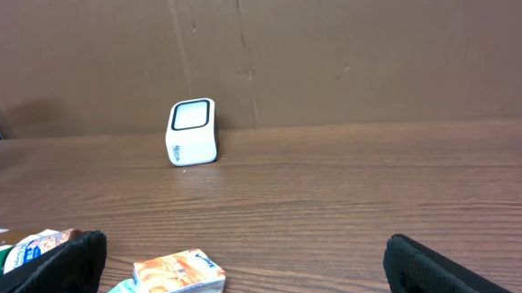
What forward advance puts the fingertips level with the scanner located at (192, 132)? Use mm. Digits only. 406
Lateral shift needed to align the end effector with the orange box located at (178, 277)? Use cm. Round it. 6 left
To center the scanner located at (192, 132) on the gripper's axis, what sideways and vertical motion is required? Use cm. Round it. 10 left and 13 down
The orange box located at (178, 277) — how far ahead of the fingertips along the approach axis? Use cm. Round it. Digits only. 12
